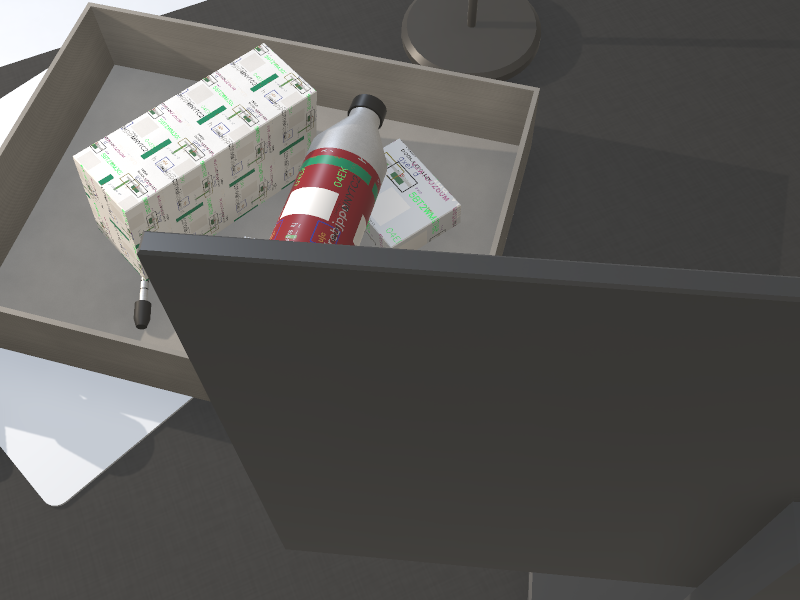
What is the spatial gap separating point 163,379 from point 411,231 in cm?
22.3

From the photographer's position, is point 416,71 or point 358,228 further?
point 416,71

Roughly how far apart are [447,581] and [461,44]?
48.2 centimetres

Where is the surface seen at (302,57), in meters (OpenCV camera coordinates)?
(-0.083, -0.206, 0.803)

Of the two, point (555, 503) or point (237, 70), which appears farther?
point (237, 70)

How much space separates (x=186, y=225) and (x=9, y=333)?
0.505 feet

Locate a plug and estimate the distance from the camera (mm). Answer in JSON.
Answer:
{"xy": [142, 307], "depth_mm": 740}

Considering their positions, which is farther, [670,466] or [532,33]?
[532,33]

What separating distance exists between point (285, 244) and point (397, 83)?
0.560 m

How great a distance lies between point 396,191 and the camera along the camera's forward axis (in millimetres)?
771

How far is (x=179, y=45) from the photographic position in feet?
2.736

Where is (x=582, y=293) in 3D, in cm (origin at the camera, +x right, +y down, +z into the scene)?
(5.0, -0.2, 26.0)

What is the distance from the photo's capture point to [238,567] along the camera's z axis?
656 mm

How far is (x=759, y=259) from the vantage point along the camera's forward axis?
2.520ft

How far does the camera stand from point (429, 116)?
824mm

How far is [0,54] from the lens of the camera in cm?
171.8

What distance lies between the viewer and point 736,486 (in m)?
0.381

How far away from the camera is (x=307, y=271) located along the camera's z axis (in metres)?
0.265
